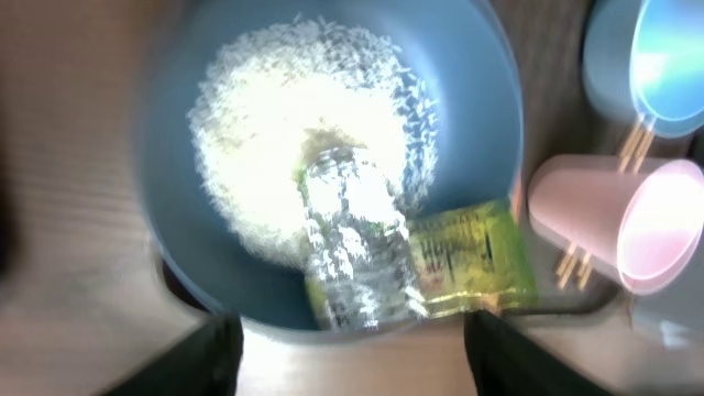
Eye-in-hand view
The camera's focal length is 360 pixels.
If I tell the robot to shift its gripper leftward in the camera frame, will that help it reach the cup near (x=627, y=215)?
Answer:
no
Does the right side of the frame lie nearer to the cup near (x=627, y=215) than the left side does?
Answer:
yes
